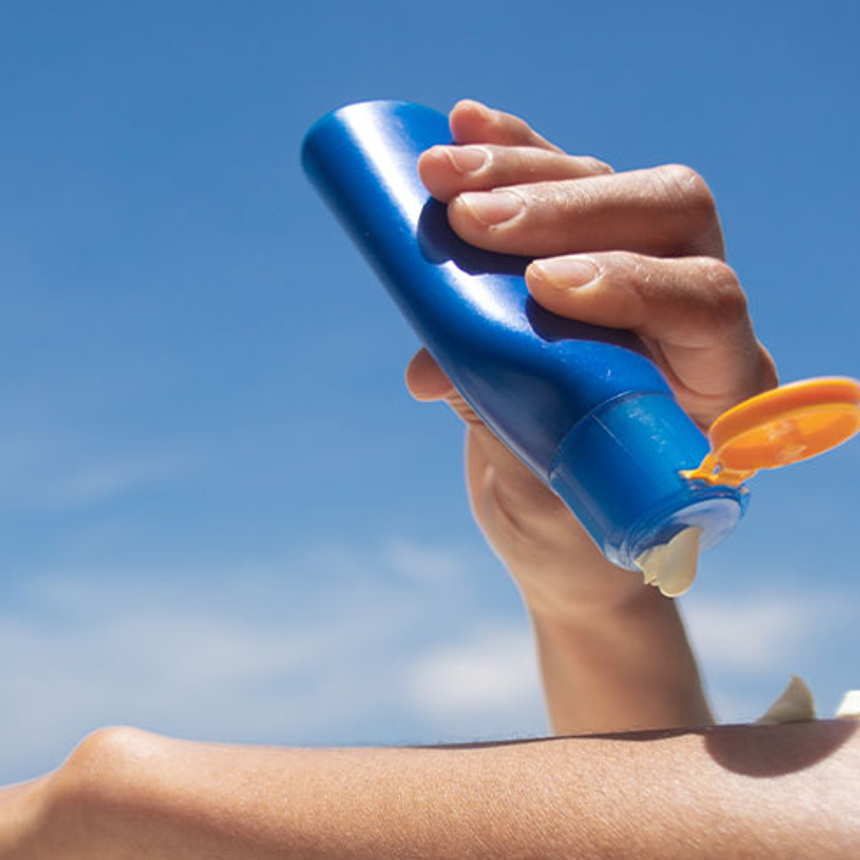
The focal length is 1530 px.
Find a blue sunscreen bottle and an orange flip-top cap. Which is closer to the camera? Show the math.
Blue sunscreen bottle: at (523, 348), depth ~ 40.1 cm
Orange flip-top cap: at (782, 429), depth ~ 35.1 cm
Depths: 35.1 < 40.1
Closer to the camera: orange flip-top cap
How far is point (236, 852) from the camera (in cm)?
33.8
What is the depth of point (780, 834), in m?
0.284
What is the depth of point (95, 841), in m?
0.364
